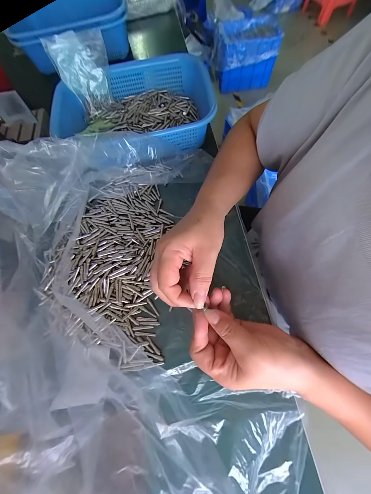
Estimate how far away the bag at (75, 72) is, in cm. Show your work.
Endpoints: (69, 30), (93, 114)
Actual size ≈ 17.1 cm
Size in pixels = √((93 − 69)² + (114 − 30)²) = 87 px
Focal length ≈ 190 px
Distance = focal length × actual size ÷ size in pixels = 190 × 17.1 ÷ 87 = 37.3 cm
